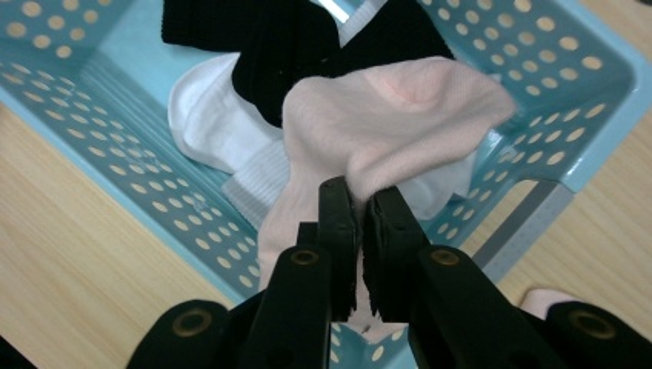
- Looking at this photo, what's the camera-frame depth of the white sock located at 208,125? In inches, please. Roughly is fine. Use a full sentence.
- Measured from the camera, the white sock located at 208,125 is 9 in away.
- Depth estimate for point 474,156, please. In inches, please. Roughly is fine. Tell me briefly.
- The range from the camera to point 474,156 is 8 in.
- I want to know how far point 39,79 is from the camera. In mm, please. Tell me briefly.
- Along the camera's viewing axis, point 39,79 is 199 mm out.
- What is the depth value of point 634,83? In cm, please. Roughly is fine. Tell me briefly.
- The range from the camera to point 634,83 is 15 cm.
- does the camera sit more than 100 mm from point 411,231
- no
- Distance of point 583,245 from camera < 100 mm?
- no
